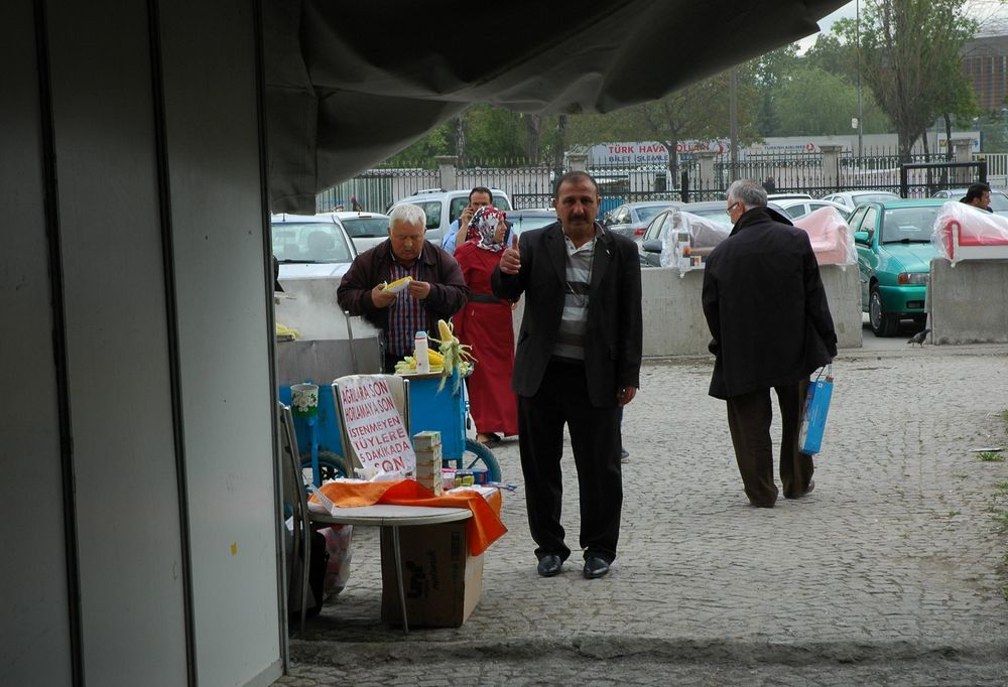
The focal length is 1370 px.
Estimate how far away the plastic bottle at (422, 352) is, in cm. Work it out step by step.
Edges: (420, 331), (422, 373)
True span ≈ 25.2 cm
Apparent span = √((422 - 420)² + (373 - 331)²) = 42 px
Depth = focal length · true span / apparent span = 1370 · 25.2 / 42 = 822.0 cm
